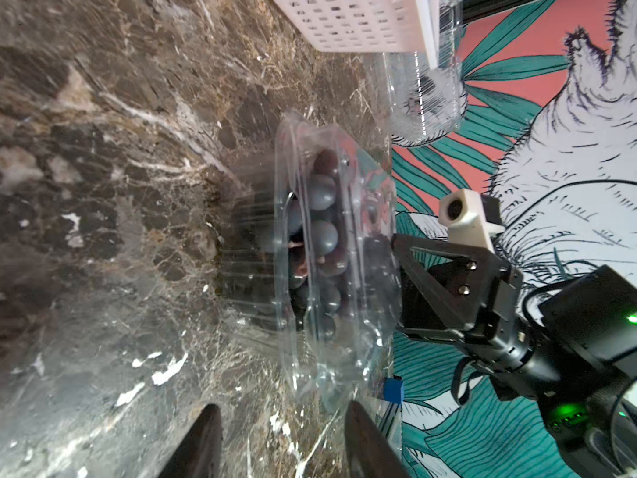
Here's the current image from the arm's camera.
left or right to line up w/ the white basket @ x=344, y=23?
right
camera view, up or down, to get the fingers pointed at the white basket
up
how far ahead along the gripper direction is the white basket
(Unit: centimetres)
20.9
